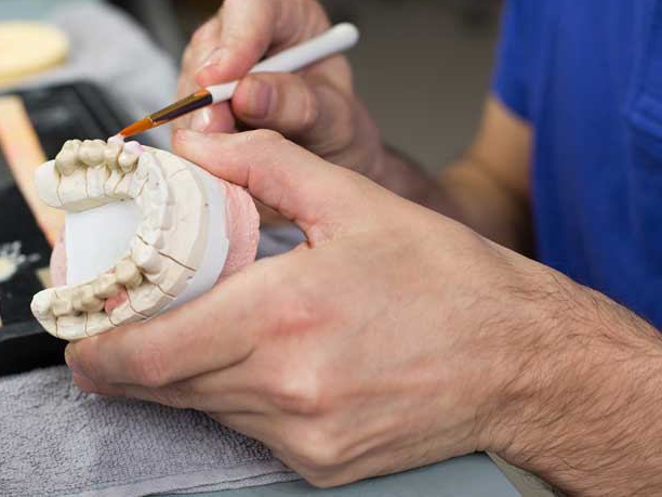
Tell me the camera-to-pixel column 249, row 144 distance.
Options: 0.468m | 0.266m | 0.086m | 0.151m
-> 0.468m
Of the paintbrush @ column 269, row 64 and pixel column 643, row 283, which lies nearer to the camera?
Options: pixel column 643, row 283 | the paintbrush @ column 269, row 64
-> the paintbrush @ column 269, row 64
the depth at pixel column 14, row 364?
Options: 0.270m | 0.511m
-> 0.511m
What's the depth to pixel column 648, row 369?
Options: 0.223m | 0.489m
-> 0.489m
